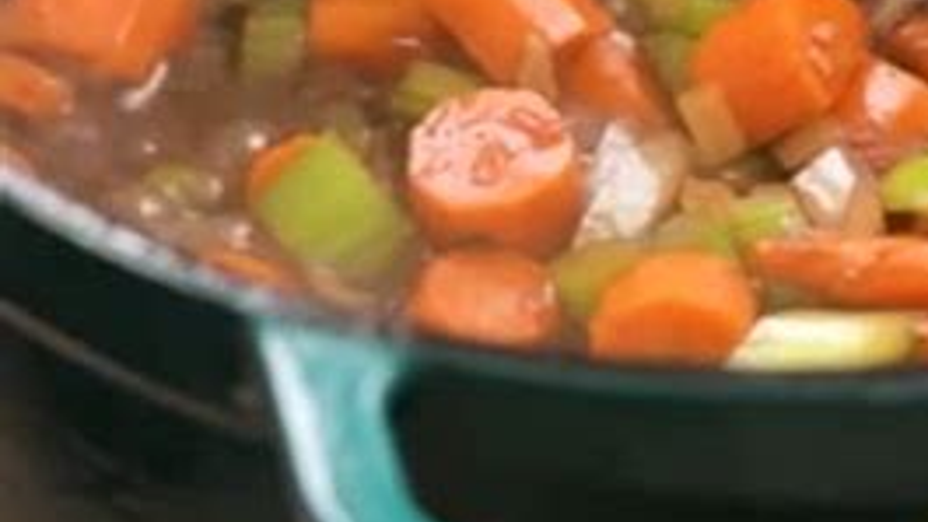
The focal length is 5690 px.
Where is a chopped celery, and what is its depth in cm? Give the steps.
Location: (824, 341)
Opposite edges: (726, 362), (915, 334)
Size in pixels = √((915 − 726)² + (362 − 334)²) = 191 px
Actual size ≈ 2.8 cm
Distance from the camera = focal length × actual size ÷ size in pixels = 5690 × 2.8 ÷ 191 = 83.4 cm
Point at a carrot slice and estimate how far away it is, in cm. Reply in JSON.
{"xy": [901, 275], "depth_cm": 85.5}
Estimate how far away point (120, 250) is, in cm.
71.6
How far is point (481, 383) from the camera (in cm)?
69.5
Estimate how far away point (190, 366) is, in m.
0.718
